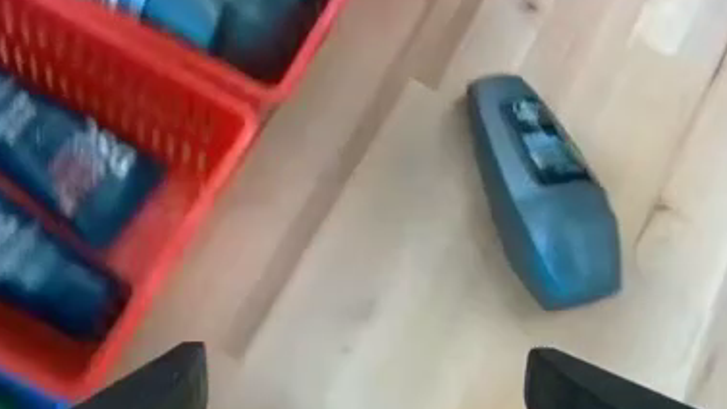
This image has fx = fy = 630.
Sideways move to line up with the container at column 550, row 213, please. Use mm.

83 right

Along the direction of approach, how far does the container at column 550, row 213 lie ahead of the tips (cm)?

14.0

